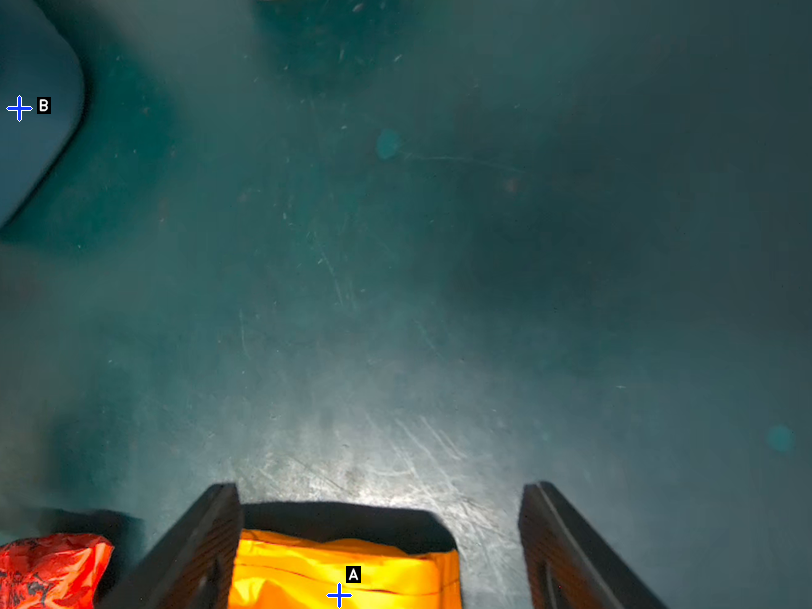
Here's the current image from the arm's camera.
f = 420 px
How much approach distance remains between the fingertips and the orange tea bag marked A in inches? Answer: 1.9 inches.
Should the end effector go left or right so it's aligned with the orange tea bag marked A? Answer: Left.
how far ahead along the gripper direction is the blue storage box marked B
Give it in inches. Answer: 7.1 inches.
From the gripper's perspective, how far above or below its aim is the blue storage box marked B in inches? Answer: 2.6 inches up.
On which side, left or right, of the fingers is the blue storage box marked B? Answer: Left.
